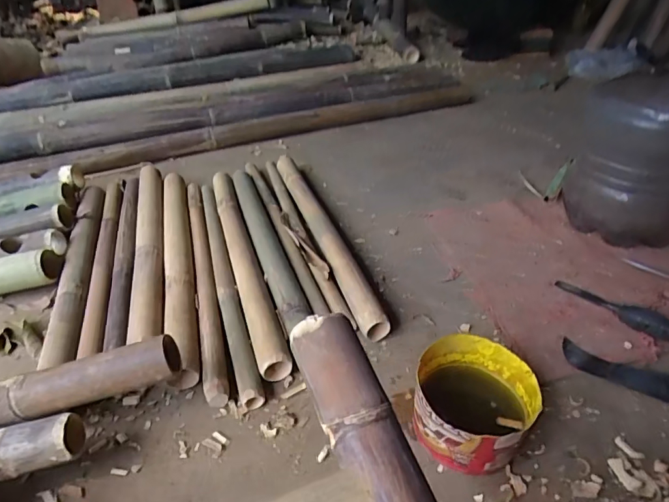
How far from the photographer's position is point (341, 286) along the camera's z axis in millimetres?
802

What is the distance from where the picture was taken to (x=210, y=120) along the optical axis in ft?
4.603

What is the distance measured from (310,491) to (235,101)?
1.276 meters

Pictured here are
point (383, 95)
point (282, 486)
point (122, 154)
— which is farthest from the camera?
point (383, 95)

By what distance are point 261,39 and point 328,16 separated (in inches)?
23.48

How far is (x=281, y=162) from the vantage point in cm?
113.5

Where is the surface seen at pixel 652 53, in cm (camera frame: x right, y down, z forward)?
(100.6, -62.4, 144.4)

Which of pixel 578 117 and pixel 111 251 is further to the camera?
pixel 578 117

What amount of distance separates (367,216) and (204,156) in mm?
545

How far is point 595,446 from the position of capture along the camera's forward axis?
0.601 metres

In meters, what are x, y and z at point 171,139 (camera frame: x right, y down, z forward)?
(-0.444, -0.303, 1.245)

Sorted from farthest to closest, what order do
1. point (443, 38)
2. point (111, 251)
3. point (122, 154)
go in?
point (443, 38) > point (122, 154) > point (111, 251)

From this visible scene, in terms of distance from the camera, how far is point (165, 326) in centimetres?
74.1

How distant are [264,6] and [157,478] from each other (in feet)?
6.759

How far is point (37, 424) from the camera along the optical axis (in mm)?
539

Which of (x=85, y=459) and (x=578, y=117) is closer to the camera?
(x=85, y=459)

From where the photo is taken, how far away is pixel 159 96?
4.665 feet

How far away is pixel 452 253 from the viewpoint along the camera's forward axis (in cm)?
89.7

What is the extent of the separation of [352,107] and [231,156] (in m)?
0.380

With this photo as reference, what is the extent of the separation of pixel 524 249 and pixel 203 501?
0.697 meters

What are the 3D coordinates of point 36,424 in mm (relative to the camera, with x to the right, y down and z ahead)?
(-351, 205, 538)

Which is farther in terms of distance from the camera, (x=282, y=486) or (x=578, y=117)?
(x=578, y=117)

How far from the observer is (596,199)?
834 mm
